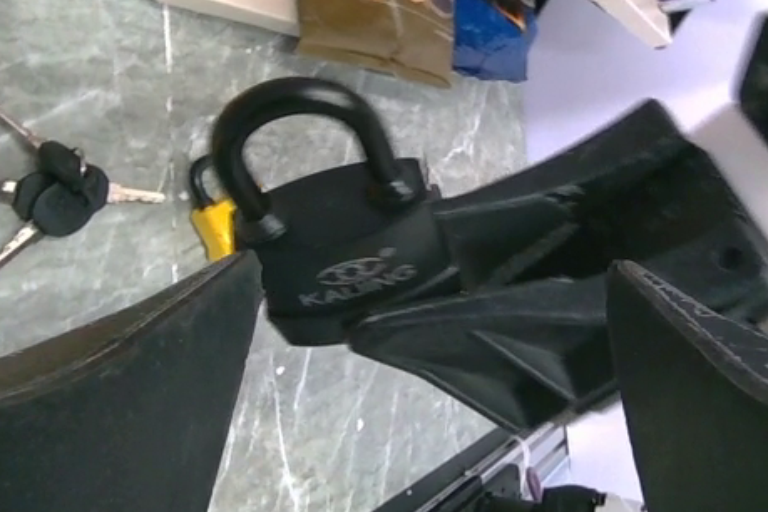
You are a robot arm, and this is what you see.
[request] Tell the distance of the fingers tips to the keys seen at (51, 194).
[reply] 0.253 m
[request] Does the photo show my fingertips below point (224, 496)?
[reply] no
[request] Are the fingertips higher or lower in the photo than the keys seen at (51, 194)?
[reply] lower
